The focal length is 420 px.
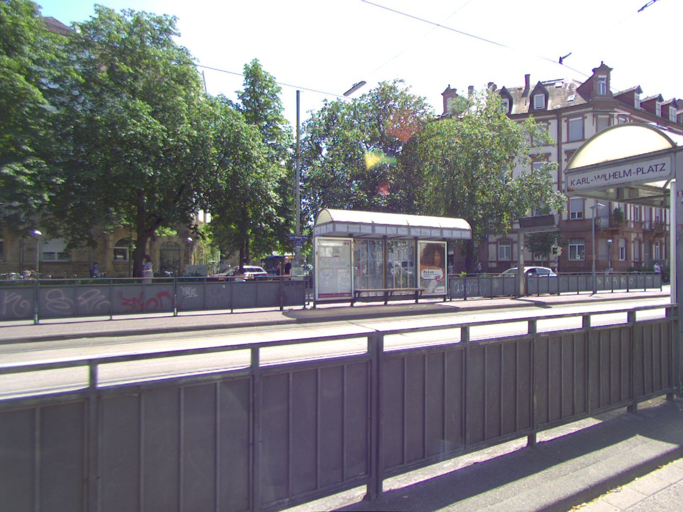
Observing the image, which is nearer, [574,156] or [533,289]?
[574,156]

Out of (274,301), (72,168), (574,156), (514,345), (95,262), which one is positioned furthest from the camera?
(95,262)

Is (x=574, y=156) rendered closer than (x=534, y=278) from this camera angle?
Yes

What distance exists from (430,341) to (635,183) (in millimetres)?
4542

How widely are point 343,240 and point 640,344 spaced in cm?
985

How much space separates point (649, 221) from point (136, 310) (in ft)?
151

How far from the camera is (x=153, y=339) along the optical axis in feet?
29.1

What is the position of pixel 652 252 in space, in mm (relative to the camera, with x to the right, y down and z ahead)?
(32456, -381, 42274)

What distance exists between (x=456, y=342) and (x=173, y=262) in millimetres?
44481

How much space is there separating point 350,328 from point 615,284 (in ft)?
57.9

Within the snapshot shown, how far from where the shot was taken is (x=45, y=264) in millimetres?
32322

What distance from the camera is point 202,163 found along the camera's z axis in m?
19.0

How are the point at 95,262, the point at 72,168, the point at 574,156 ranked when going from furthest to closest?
the point at 95,262 → the point at 72,168 → the point at 574,156

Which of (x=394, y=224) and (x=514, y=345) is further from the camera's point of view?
(x=394, y=224)

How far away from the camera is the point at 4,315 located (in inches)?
373

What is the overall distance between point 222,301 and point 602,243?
126 feet

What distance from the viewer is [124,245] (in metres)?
40.5

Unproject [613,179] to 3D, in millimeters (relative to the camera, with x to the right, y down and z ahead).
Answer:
(3230, -868, 4837)

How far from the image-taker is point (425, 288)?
48.6 feet

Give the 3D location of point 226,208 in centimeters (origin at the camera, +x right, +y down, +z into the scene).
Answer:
(-628, -249, 2335)

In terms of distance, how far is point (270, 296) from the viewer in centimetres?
1228

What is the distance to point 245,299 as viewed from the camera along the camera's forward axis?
11.9 metres

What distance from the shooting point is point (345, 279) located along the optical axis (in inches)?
524
